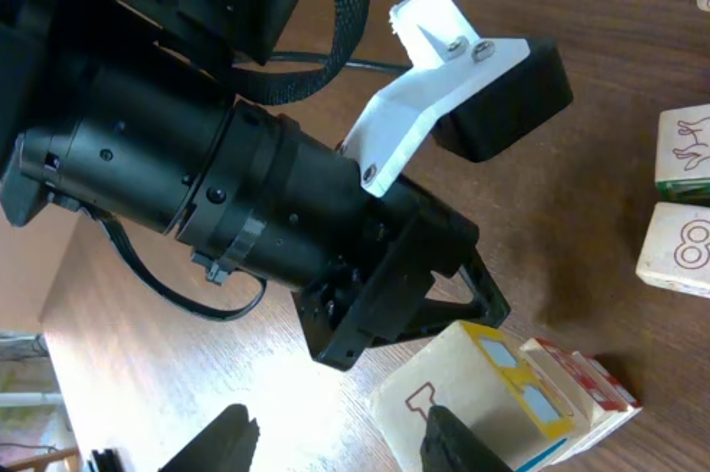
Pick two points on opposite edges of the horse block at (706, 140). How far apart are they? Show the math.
Physical size ≈ 3.5 cm
Edges: (703, 195), (708, 104)
Apparent size = √((708 − 703)² + (195 − 104)²) = 91 px
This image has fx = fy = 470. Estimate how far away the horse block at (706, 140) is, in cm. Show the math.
Depth = focal length × physical size / apparent size = 470 × 3.5 / 91 = 18.1 cm
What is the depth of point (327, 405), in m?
0.318
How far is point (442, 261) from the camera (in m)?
0.155
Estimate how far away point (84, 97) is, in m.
0.133
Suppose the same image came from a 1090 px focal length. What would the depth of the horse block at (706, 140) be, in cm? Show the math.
Depth = focal length × physical size / apparent size = 1090 × 3.5 / 91 = 41.9 cm
